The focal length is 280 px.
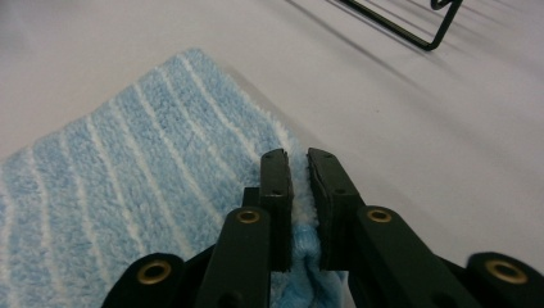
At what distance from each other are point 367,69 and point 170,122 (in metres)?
0.11

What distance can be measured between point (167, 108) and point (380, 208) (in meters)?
0.09

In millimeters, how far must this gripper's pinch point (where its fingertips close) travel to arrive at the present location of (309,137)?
34

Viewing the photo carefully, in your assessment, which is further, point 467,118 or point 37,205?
point 467,118

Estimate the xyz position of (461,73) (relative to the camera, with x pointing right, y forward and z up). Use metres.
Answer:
(0.104, 0.152, 0.044)

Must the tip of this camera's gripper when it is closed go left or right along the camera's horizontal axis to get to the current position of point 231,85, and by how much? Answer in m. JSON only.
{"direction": "left", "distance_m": 0.026}

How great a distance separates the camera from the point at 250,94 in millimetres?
159

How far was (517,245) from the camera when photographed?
0.354ft

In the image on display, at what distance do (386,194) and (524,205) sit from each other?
0.180ft

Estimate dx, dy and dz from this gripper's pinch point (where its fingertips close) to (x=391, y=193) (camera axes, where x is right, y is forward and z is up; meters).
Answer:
(0.044, 0.011, -0.011)

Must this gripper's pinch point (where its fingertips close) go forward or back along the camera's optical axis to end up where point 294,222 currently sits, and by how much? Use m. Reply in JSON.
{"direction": "back", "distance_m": 0.032}

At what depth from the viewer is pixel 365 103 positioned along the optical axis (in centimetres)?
14.9

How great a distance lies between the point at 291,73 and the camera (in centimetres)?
16.4

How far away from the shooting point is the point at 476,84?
0.15 meters

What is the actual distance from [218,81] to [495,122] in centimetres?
13.5

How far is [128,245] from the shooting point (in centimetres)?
8.5

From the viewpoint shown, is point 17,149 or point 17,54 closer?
point 17,149

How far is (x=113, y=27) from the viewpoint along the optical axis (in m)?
0.20

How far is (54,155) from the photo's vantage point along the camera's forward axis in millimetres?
108

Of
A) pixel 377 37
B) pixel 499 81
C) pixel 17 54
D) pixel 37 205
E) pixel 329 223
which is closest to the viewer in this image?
pixel 329 223

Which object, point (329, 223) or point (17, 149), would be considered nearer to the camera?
point (329, 223)

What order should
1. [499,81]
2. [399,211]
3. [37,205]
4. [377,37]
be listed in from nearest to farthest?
[37,205]
[399,211]
[499,81]
[377,37]

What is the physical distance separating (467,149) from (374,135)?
0.04m

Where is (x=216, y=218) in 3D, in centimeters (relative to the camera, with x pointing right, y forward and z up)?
(-1.7, 8.7, -2.0)

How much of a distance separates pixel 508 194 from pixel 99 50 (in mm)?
250

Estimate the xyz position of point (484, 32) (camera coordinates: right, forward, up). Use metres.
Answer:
(0.128, 0.166, 0.073)

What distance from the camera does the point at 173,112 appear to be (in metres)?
0.12
